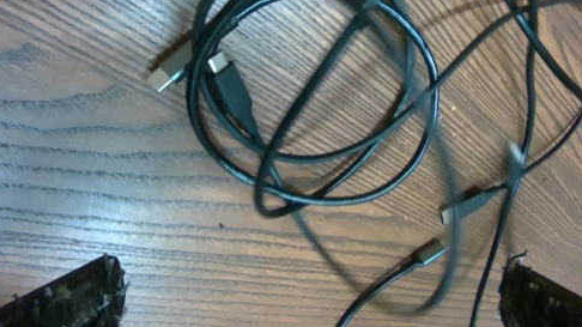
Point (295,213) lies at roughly 226 mm from the camera.
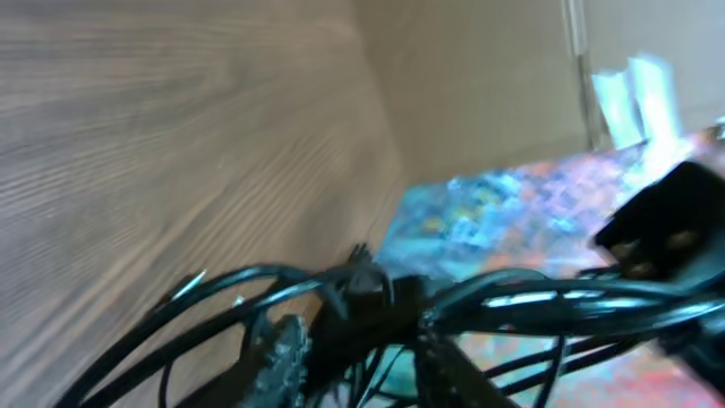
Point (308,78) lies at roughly 580 mm from the camera.
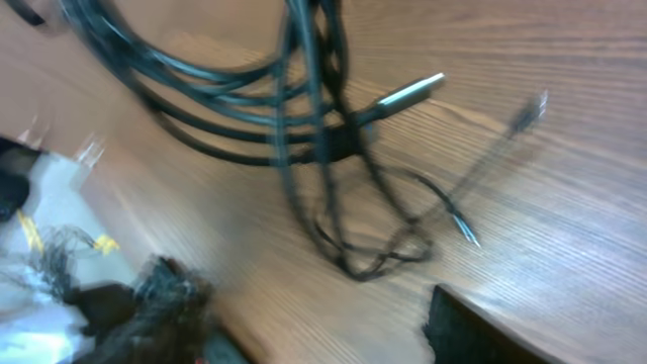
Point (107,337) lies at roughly 283 mm from the camera.
